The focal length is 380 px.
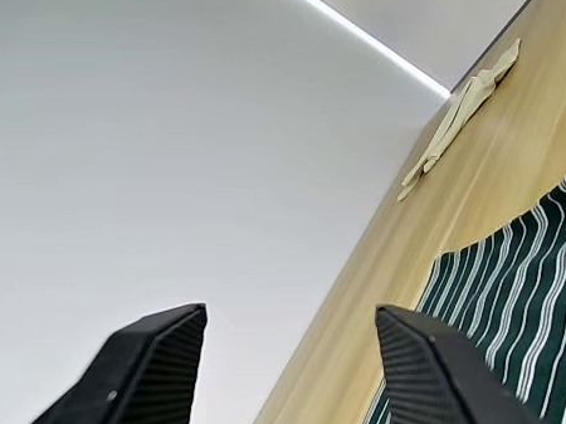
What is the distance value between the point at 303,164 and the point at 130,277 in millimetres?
440

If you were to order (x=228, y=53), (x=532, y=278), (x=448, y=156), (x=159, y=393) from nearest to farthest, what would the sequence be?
(x=159, y=393), (x=532, y=278), (x=448, y=156), (x=228, y=53)

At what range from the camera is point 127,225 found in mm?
720

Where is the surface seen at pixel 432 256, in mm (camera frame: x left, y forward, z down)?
(-178, 451, 53)

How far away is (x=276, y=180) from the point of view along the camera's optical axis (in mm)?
843

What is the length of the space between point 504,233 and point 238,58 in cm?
77.4

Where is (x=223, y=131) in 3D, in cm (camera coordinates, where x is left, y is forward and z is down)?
(12.9, 85.7, -17.0)

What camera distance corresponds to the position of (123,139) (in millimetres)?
786

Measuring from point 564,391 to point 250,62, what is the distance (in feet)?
2.976

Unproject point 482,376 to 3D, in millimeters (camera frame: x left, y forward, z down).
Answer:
(-33, 61, 27)

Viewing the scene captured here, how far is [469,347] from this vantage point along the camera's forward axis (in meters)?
0.068

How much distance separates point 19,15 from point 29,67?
0.443ft

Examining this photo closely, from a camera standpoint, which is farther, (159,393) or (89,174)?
(89,174)

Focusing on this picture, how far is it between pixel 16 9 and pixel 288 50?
1.907 feet

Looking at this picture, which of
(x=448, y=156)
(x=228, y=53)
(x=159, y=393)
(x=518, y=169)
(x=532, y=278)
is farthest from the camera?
(x=228, y=53)

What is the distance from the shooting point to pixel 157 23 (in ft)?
3.024

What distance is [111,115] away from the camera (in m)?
0.798

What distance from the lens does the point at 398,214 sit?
72.5 cm

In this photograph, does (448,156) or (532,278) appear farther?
(448,156)

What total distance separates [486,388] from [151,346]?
58 mm

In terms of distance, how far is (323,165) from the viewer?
2.917 ft

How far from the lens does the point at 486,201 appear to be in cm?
41.0

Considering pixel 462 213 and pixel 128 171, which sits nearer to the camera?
pixel 462 213
